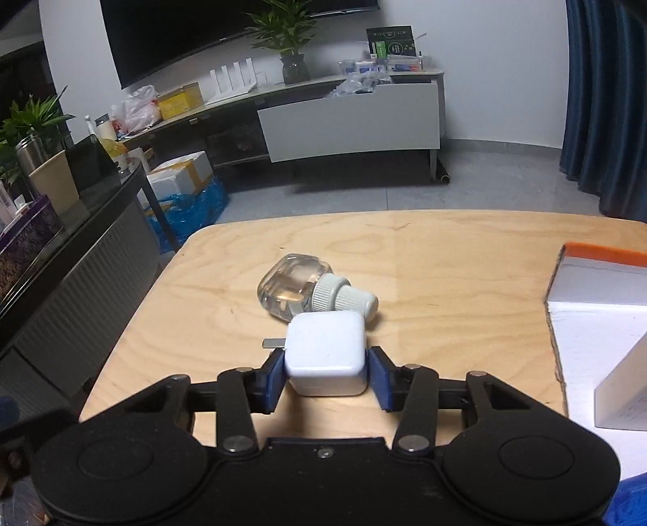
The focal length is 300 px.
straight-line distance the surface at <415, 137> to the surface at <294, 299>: 890 millimeters.
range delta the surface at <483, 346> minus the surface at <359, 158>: -1189 millimeters.
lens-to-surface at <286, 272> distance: 191 millimeters.
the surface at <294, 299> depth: 178 millimeters.
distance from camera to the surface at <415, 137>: 860 millimeters.
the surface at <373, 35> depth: 892 millimeters.
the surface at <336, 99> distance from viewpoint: 807 millimeters.
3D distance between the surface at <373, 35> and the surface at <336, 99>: 464 millimeters.
